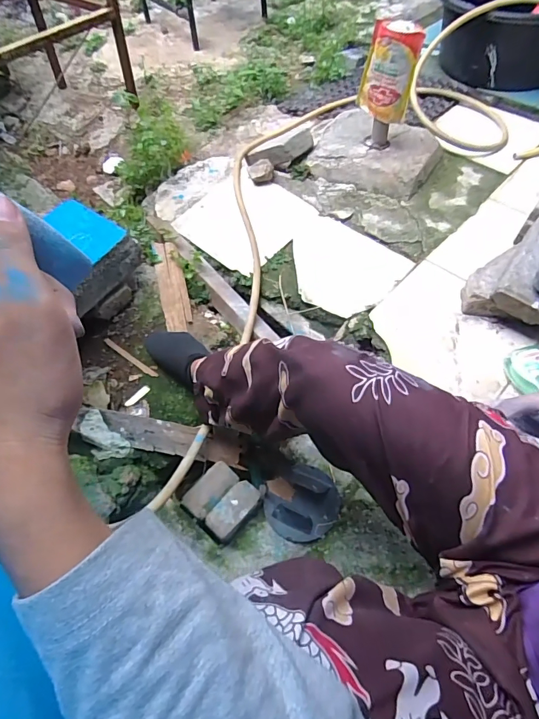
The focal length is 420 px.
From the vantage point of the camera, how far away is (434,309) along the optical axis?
882 mm

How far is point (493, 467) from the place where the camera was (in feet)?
1.25

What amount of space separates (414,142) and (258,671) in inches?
47.92

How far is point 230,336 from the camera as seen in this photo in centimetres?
94.2

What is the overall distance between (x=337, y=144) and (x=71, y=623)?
1.20 m

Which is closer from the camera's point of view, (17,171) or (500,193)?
(500,193)

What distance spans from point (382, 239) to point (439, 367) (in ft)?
1.20

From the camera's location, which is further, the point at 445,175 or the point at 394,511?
the point at 445,175

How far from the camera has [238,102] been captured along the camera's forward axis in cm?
140.0

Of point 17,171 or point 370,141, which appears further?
point 17,171

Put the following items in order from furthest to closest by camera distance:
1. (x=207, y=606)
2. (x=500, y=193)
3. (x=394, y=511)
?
(x=500, y=193) > (x=394, y=511) > (x=207, y=606)

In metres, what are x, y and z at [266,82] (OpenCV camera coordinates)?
(-0.011, -0.977, 1.476)

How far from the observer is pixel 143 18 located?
5.929 ft

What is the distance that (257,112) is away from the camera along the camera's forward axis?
1.41 meters

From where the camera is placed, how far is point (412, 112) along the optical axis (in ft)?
4.00

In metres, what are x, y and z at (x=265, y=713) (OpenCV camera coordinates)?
(-0.002, 0.157, 0.185)

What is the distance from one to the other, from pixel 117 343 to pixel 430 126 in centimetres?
104.1

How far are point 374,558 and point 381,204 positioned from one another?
0.81m

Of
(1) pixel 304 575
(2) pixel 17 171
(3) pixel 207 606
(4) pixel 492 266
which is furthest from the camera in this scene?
(2) pixel 17 171

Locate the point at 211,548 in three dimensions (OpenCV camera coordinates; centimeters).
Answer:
(-10.1, 33.2, 73.4)

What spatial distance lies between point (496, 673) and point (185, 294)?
0.81 m

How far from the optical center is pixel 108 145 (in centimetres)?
132.5

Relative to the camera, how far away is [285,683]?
0.21m
